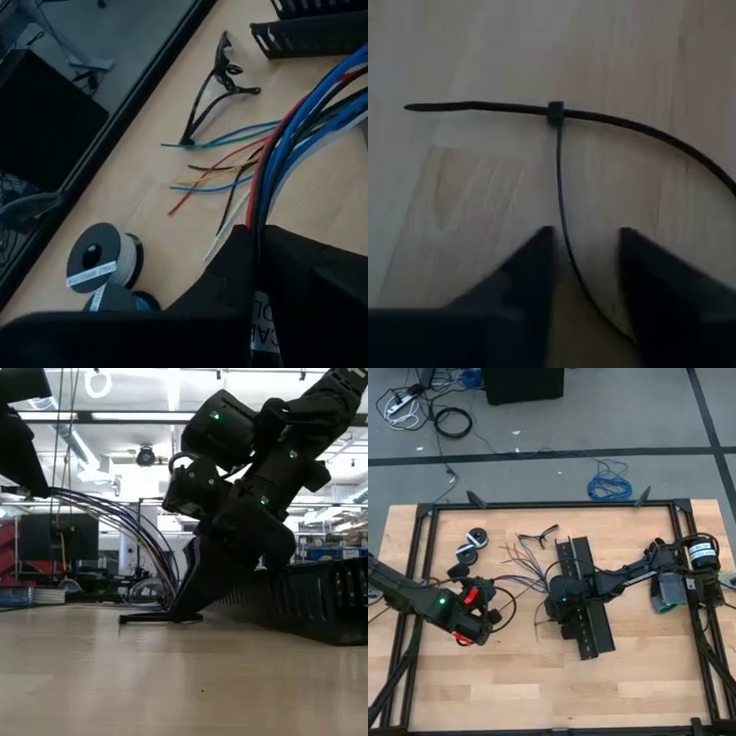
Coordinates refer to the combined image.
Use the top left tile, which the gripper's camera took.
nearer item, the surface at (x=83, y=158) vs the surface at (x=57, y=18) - The surface at (x=83, y=158)
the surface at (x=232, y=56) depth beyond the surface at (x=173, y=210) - 5.7 centimetres
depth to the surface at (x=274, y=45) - 32.5 centimetres
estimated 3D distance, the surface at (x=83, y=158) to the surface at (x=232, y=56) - 22.5 centimetres
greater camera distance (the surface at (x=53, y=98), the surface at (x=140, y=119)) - The surface at (x=53, y=98)
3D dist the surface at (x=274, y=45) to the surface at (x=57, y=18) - 388.7 centimetres
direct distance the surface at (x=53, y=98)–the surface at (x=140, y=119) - 162.9 centimetres
